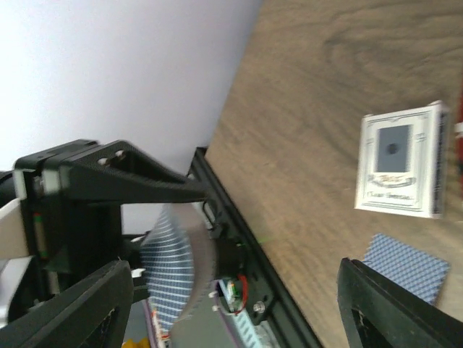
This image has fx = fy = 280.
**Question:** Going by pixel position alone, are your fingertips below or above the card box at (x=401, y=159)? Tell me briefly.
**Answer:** The fingertips appear below the card box at (x=401, y=159) in the image.

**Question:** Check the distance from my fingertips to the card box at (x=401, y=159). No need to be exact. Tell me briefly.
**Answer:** The card box at (x=401, y=159) sits 8 inches from the gripper's fingertips.

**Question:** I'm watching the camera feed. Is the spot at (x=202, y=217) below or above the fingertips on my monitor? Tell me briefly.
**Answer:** In the camera image, the spot at (x=202, y=217) is above the fingertips.

